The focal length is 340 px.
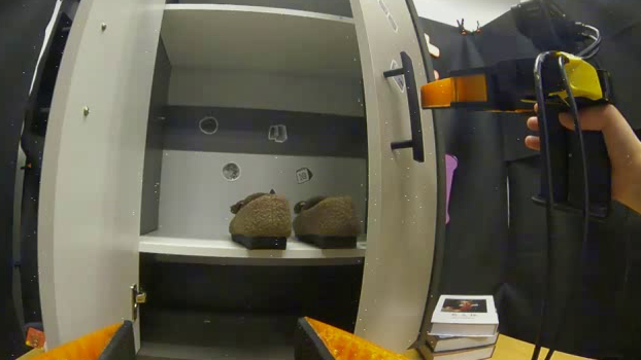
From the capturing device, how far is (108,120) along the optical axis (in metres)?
0.282

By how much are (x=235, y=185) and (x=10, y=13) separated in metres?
0.918

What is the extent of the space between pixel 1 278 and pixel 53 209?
2.757 ft

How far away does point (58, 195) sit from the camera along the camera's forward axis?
181mm

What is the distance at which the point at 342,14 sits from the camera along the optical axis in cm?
74.2

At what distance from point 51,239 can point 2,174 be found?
0.767 m

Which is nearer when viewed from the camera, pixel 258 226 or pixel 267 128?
pixel 258 226

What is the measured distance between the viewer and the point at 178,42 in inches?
23.05

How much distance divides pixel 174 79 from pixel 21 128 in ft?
1.681

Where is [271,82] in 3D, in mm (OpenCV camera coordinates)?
(-109, -268, 765)

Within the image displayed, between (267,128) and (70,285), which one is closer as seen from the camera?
(70,285)

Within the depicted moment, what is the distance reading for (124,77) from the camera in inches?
12.41

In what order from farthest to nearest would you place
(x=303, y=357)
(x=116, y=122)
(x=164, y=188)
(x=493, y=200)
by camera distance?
(x=493, y=200)
(x=164, y=188)
(x=116, y=122)
(x=303, y=357)

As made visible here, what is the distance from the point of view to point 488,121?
1.302 meters

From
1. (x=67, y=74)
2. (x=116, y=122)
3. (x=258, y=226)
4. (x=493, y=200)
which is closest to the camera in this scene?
(x=67, y=74)

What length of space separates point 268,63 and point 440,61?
92.4 centimetres

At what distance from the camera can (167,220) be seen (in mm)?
674

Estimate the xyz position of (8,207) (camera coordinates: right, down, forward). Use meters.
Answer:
(-0.835, 0.091, 0.599)

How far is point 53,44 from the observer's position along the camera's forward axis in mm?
716

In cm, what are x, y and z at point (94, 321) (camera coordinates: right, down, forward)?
(-21.3, 16.7, 24.3)

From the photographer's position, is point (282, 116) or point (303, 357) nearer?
point (303, 357)

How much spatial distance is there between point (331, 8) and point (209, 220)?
0.651 meters

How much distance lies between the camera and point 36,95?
68.6 centimetres
